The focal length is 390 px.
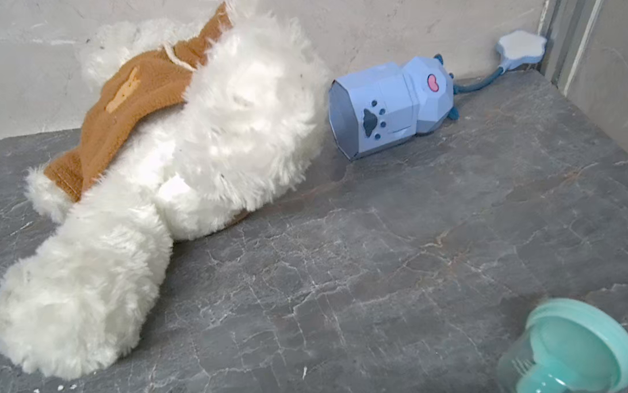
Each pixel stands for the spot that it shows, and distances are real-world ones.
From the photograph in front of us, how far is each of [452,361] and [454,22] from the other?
354mm

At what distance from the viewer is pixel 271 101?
0.512ft

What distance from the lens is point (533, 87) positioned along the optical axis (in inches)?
15.65

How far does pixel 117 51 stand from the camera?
312 millimetres

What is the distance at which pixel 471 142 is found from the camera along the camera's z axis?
34.0 cm

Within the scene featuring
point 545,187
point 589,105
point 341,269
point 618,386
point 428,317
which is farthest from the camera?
point 589,105

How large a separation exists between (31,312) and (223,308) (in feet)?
0.322

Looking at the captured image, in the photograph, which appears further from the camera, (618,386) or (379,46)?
(379,46)

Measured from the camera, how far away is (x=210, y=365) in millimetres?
205

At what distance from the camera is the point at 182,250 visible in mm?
272

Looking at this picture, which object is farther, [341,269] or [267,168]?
[341,269]

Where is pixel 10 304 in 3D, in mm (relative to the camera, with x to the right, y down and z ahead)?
(-139, 46, 169)

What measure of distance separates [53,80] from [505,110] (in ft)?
1.543

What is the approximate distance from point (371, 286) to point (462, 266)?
5.9 cm

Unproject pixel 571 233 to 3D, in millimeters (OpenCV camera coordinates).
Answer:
(168, 24, 255)

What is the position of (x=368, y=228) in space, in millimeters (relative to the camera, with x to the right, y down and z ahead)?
(38, 23, 274)

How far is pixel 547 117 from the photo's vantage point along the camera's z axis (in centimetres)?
35.7

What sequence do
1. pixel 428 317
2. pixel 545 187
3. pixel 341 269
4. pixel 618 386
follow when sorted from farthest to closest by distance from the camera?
pixel 545 187 → pixel 341 269 → pixel 428 317 → pixel 618 386

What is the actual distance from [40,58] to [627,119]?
58.9 cm

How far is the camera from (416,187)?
30.2 centimetres

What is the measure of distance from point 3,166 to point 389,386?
415 millimetres

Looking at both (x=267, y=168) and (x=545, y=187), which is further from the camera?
(x=545, y=187)

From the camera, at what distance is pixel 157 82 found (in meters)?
0.248
